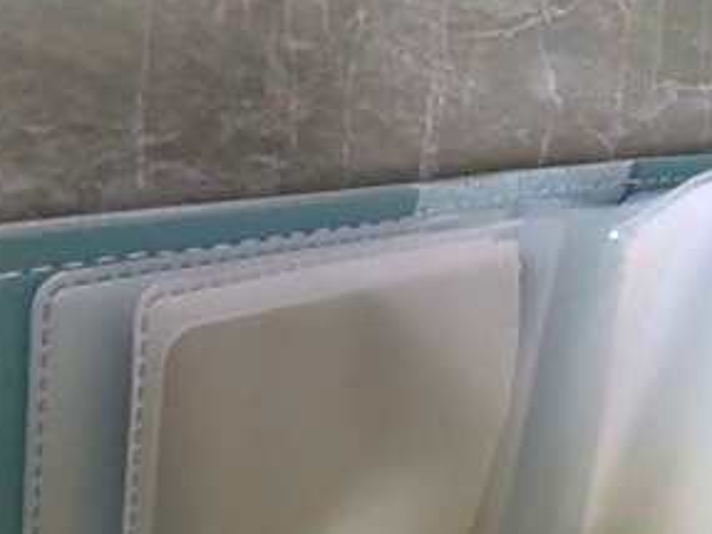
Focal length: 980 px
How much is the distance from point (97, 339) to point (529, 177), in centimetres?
Between point (97, 339) and point (529, 177), the distance is 6.1 centimetres.

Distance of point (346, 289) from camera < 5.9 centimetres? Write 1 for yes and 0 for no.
0

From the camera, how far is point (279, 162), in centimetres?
Point (279, 162) has a depth from the camera of 9.9 centimetres.

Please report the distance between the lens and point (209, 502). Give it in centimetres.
Measured from the camera, point (209, 502) is 9.7 centimetres away.

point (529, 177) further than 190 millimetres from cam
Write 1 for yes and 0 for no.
0

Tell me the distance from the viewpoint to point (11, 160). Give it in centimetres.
The depth of point (11, 160) is 7.9 centimetres.

